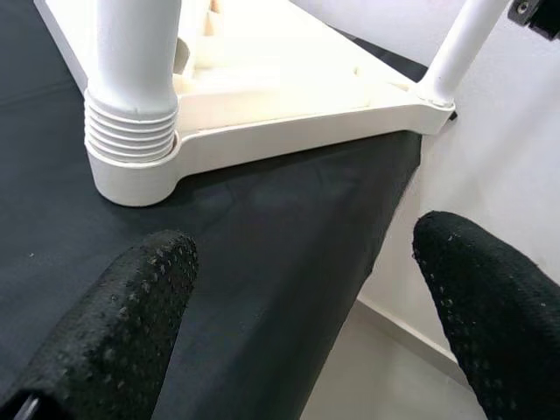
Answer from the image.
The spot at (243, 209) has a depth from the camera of 24 cm.
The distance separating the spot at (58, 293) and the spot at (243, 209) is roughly 12 cm.
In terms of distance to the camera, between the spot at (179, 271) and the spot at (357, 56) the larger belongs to the spot at (357, 56).
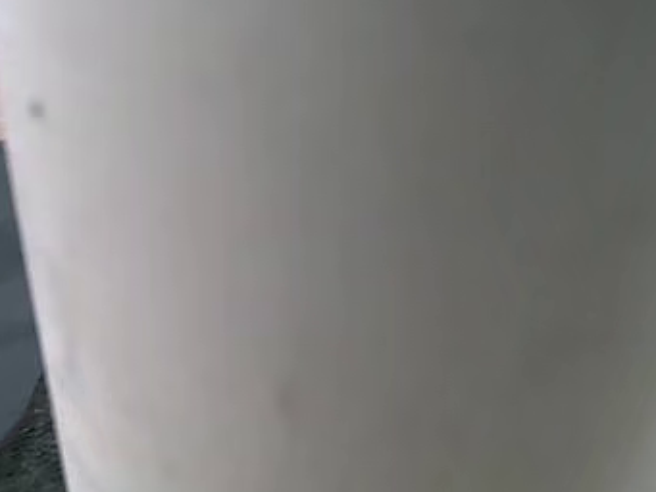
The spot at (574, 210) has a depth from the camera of 5 cm.
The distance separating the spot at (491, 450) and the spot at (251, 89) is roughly 3 cm.
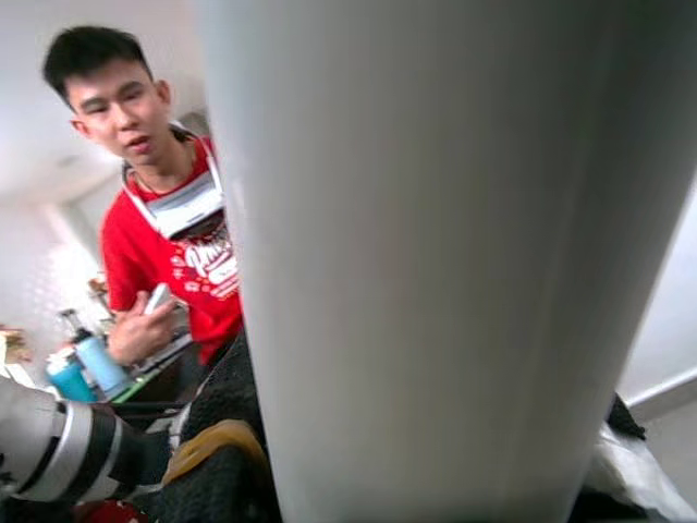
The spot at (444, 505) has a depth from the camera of 6 cm.
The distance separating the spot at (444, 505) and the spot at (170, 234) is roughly 93 cm.
